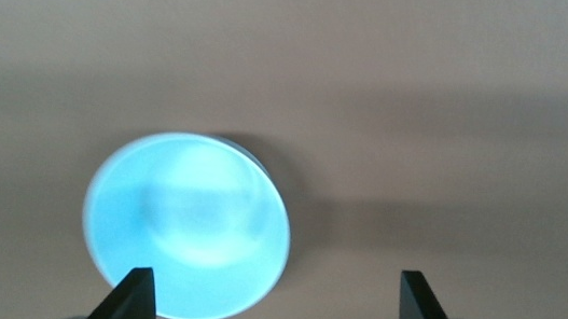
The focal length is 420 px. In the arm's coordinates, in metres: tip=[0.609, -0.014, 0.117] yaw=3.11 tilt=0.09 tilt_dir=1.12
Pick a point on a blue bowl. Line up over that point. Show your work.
Blue bowl: at (184, 206)
Spot straight below the gripper: (297, 181)
Offset right in the picture ~ -0.076 m
Offset up in the picture ~ -0.014 m
Picture right, in the arm's axes = (cos(yaw), sin(yaw)) = (cos(3.11), sin(3.11)) = (-1.000, 0.032)
Picture up, in the arm's axes = (-sin(yaw), cos(yaw)) = (-0.032, -1.000)
Move = offset right * picture right + offset up * picture up = -0.076 * (-1.000, 0.032) + (-0.014) * (-0.032, -1.000) = (0.076, 0.012) m
New position = tip + move = (0.609, -0.014) + (0.076, 0.012) = (0.685, -0.002) m
Length of the move = sqrt(0.076**2 + 0.012**2) = 0.077 m
Lined up to begin with (within 0.02 m)? 0.077 >= 0.02, so no
